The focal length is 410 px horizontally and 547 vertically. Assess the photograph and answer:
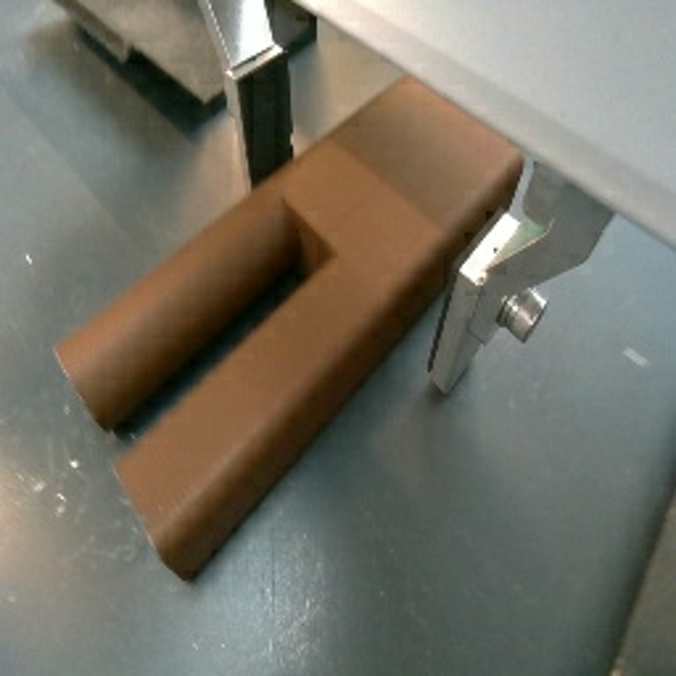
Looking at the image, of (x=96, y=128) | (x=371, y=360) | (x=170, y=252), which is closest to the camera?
(x=371, y=360)

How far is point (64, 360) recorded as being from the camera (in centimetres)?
11.0

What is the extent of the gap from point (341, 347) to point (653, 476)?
97 millimetres

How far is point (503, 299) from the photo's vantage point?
107 mm

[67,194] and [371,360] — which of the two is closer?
[371,360]

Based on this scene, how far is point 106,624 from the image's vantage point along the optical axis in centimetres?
10.5

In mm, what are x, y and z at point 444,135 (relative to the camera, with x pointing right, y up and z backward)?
(42, 56, -151)

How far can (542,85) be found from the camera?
0.063 meters

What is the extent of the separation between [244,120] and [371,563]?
0.393 feet

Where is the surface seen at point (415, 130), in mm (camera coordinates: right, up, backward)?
(32, 58, -152)

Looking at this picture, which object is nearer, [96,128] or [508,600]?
[508,600]

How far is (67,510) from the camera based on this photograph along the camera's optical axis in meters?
0.117

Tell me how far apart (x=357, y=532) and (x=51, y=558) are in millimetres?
84

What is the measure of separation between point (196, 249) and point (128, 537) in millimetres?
65

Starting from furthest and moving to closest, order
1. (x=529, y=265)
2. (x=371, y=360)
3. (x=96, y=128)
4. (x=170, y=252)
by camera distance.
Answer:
(x=96, y=128) → (x=170, y=252) → (x=371, y=360) → (x=529, y=265)

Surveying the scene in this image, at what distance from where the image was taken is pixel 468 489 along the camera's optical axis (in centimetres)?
11.9

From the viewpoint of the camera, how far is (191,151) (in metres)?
0.184

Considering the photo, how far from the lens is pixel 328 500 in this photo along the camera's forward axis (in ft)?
0.388

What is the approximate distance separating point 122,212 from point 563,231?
0.159 m

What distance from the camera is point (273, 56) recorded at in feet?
0.479

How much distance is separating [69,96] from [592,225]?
0.230 meters

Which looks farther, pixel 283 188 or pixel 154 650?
pixel 283 188

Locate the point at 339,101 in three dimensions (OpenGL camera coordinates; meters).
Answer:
(0.004, 0.087, -0.200)
